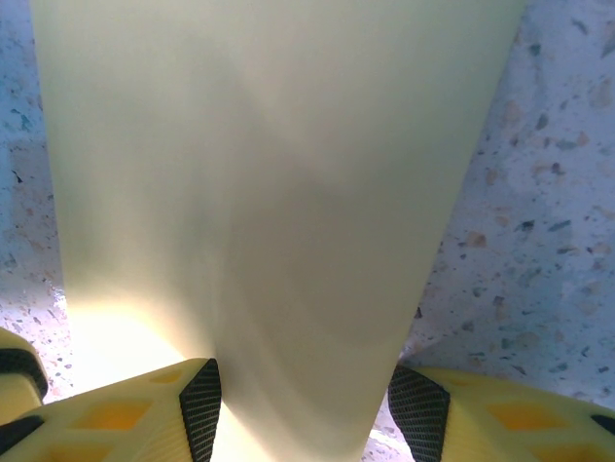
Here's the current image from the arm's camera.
Does pixel <13, 272> lie farther from the camera than pixel <566, 88>?
Yep.
What's the depth to pixel <485, 107> (mm)?
In this image, the depth of pixel <485, 107> is roughly 63 mm.
Depth ordering question: pixel <392, 130> in front of pixel <9, 152> relative to the camera?
Yep.
In the actual world, pixel <485, 107> is how far from pixel <9, 152> (mm)?
A straight line from pixel <485, 107> to pixel <9, 152> would be 107 mm long.
What's the depth to pixel <54, 17> (mm)?
Pixel <54, 17> has a depth from the camera of 77 mm.
